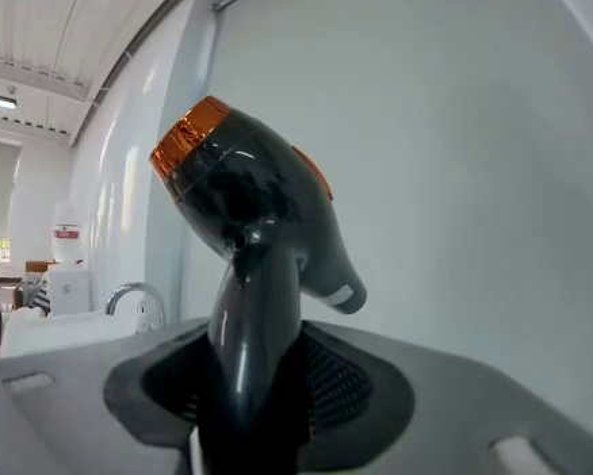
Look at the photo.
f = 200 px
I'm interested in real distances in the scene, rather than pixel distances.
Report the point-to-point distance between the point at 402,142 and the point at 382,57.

0.282 metres.

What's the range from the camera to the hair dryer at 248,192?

0.099 metres.

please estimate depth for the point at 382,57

0.460 metres.

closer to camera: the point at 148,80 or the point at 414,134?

The point at 414,134.

